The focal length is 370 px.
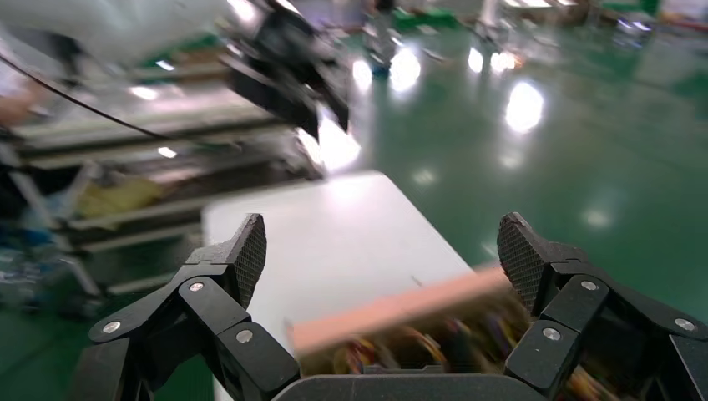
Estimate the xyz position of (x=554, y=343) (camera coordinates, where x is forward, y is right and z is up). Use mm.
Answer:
(77, 42, -29)

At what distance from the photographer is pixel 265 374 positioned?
7.2 cm

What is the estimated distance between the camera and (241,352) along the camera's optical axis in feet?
0.25

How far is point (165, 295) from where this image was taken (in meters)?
0.10

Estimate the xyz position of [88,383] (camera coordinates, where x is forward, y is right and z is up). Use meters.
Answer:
(0.072, -0.053, -0.036)

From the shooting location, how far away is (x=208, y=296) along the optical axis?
0.312 ft

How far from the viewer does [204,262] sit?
0.371 feet

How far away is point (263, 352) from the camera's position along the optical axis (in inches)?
3.04

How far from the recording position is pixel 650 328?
0.09 meters

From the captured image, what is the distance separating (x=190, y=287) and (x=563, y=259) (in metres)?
0.11

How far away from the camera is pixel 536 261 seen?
0.12m

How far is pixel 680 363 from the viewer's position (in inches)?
3.06

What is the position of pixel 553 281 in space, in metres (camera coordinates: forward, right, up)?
(0.109, 0.059, -0.023)
